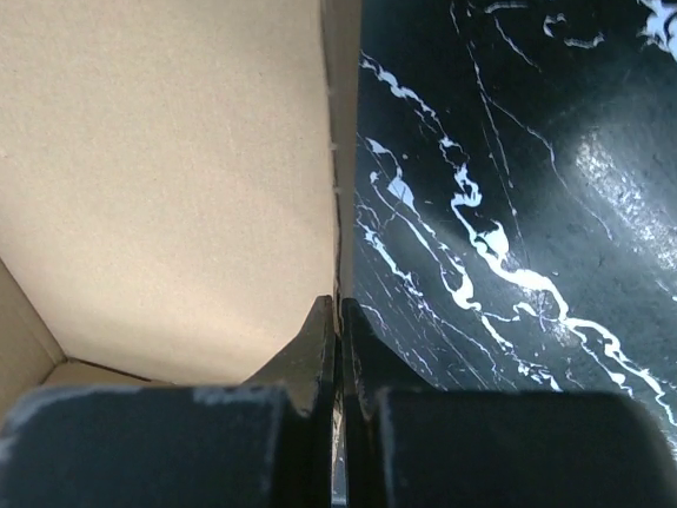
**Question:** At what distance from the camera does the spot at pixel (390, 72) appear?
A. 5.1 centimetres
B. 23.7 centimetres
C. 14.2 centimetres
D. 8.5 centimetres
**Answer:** B.

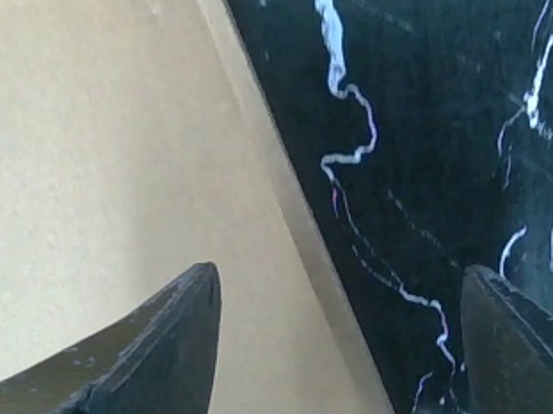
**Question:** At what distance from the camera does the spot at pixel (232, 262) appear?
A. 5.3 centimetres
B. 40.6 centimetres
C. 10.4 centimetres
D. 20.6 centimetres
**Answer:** D.

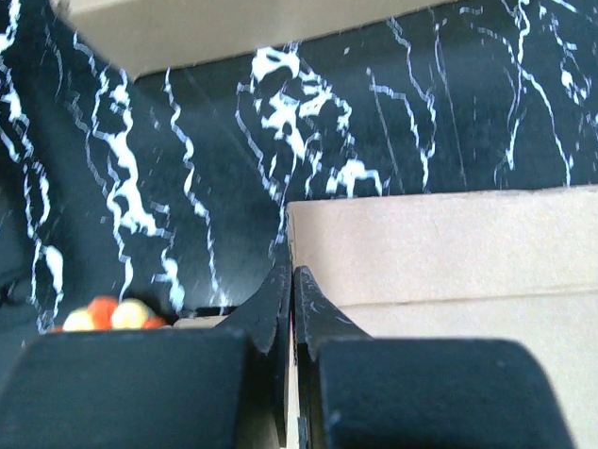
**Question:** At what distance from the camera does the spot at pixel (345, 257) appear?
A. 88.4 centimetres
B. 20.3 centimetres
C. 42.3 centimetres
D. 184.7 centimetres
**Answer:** B.

